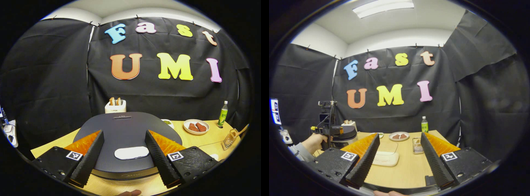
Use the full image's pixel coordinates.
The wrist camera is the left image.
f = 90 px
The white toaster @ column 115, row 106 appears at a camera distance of 20.7 in.
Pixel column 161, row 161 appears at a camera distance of 2.6 in.
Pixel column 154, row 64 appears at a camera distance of 29.5 in.
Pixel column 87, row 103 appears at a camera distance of 36.2 in.
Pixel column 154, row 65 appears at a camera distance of 29.5 in.
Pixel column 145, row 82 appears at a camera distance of 31.0 in.
